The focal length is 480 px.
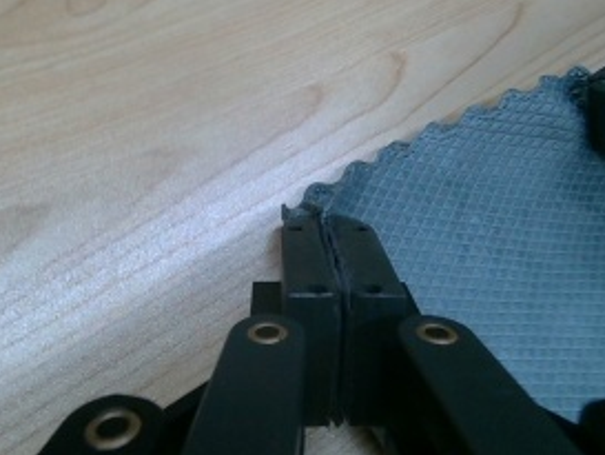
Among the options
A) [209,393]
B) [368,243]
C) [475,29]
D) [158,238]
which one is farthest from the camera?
[475,29]

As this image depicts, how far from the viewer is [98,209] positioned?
0.112 m

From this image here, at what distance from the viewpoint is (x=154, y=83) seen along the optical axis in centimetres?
13.0

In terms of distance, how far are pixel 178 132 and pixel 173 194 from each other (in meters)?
0.019

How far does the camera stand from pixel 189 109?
0.426 feet

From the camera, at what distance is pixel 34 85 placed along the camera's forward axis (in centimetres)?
12.1

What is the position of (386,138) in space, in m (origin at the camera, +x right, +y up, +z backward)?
(0.024, 0.026, -0.143)

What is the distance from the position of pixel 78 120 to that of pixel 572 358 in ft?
0.425

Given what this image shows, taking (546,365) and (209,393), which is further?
(546,365)

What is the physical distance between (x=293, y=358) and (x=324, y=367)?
0.040ft

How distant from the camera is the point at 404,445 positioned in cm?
7.2

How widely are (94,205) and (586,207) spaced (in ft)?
0.426

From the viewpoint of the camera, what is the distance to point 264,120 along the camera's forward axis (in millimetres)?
135

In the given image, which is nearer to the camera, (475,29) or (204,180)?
(204,180)

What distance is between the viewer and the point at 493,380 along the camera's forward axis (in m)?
0.062

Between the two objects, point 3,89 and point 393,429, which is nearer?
point 393,429

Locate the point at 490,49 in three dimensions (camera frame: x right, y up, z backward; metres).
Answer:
(0.065, 0.062, -0.171)

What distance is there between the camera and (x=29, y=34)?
4.98 inches

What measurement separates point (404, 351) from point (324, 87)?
9.7 cm

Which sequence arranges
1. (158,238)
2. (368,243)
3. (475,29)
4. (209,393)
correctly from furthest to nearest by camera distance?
(475,29), (158,238), (368,243), (209,393)

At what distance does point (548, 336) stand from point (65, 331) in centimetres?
10.6

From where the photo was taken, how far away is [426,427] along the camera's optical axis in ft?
0.203

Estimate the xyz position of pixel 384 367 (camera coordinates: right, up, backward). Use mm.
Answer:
(13, -22, -78)
